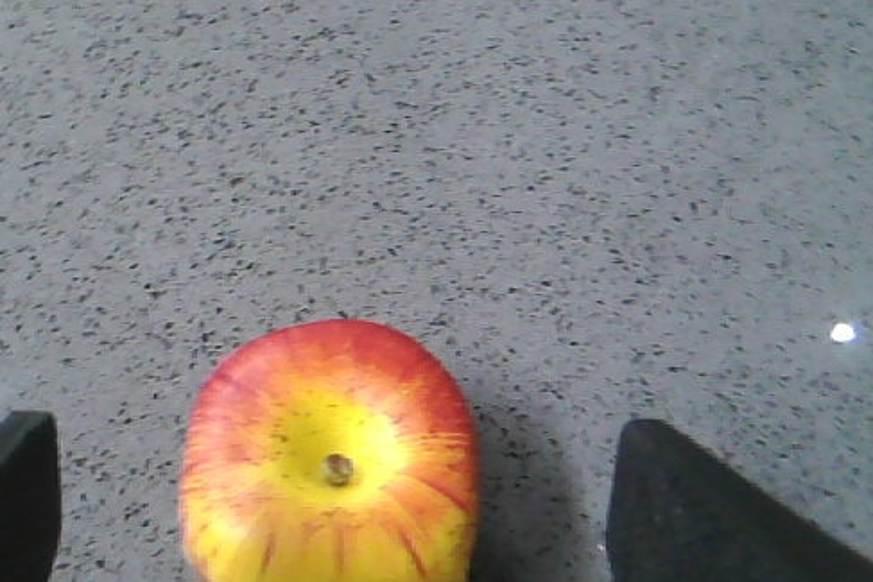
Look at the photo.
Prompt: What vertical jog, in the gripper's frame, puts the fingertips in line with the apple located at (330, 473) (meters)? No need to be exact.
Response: 0.03 down

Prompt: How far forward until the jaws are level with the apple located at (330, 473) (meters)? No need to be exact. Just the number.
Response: 0.05

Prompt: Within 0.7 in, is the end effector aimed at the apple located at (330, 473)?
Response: no

